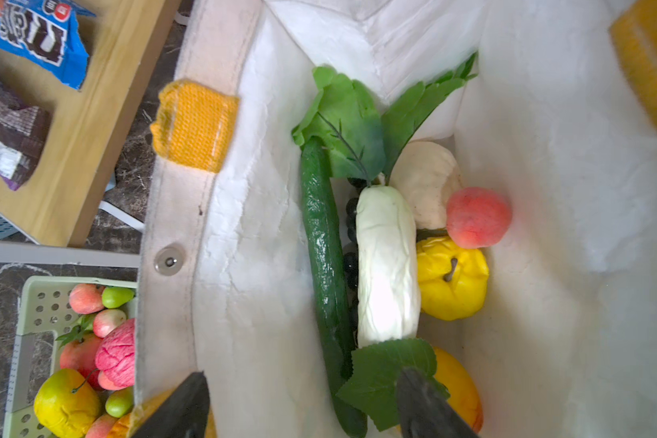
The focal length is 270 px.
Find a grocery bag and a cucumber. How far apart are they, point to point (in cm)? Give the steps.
Grocery bag: at (598, 166), depth ≈ 10.2 cm
Cucumber: at (321, 215), depth ≈ 20.3 cm
Difference across the image ≈ 10.0 cm
Depth difference = 20.3 - 10.2 = 10.1 cm
Straight-line distance = √(difference across the image² + depth difference²) = √(10.0² + 10.1²) = 14.2 cm
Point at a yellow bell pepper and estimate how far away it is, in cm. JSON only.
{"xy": [454, 271], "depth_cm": 20.4}
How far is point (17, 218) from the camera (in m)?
0.207
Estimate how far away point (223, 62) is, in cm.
13.8
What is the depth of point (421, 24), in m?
0.131
